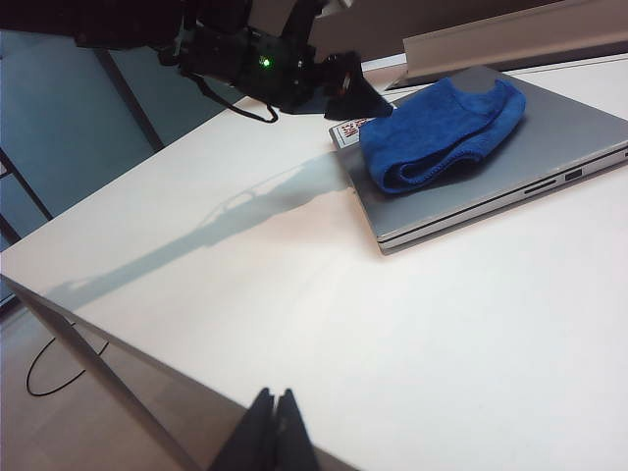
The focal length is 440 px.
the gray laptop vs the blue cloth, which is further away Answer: It would be the blue cloth.
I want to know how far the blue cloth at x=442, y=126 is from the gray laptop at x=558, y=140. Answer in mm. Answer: 108 mm or so.
